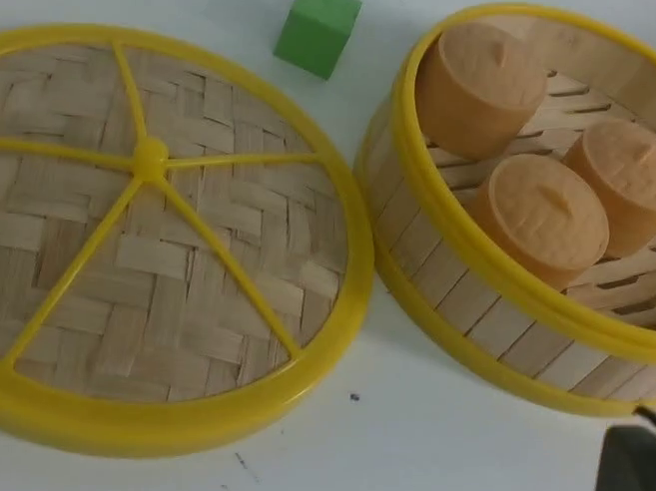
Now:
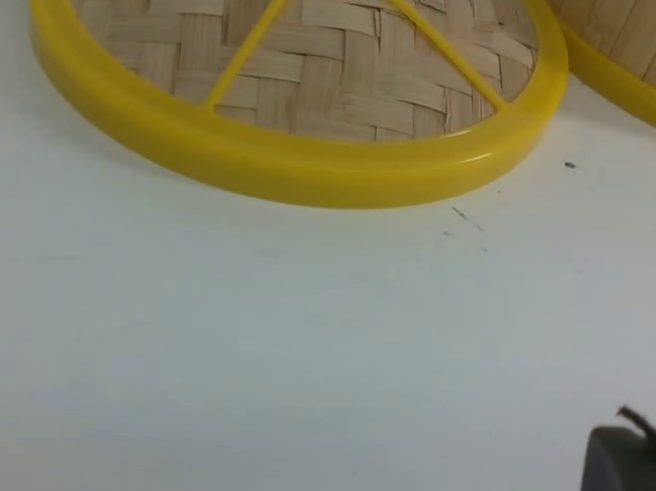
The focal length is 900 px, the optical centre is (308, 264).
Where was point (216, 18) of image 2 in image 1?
[30, 254]
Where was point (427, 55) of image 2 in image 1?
[233, 298]
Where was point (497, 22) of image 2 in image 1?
[310, 248]
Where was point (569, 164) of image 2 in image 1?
[354, 396]
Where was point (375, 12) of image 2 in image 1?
[190, 252]
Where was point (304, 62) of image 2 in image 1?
[110, 311]
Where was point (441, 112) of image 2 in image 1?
[236, 364]
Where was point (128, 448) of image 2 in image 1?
out of view
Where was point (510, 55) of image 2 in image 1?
[315, 288]
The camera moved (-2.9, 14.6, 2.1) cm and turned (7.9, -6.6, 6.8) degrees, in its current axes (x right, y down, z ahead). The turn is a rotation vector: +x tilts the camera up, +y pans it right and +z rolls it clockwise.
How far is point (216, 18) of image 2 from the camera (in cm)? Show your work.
In image 1: (30, 254)
Lens distortion: small
Corrected for the turn = (30, 254) rotated by (-7.9, 6.6, -6.8) degrees = (146, 404)
Shift in y = 404 - 18 = 386 px
Pixels from centre = 404 - 264 = 140 px
Depth = (focal length · move down - pixels from centre · move ahead) / shift = (900 · 14.6 - 140 · 2.1) / 386 = (13140 - 294) / 386 = 12846 / 386 = 33.3 cm
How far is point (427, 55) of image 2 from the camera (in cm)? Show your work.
In image 1: (233, 298)
Lens distortion: small
Corrected for the turn = (233, 298) rotated by (-7.9, 6.6, -6.8) degrees = (348, 426)
Shift in y = 426 - 55 = 371 px
Pixels from centre = 426 - 264 = 162 px
Depth = (focal length · move down - pixels from centre · move ahead) / shift = (900 · 14.6 - 162 · 2.1) / 371 = (13140 - 340.2) / 371 = 12799.8 / 371 = 34.5 cm
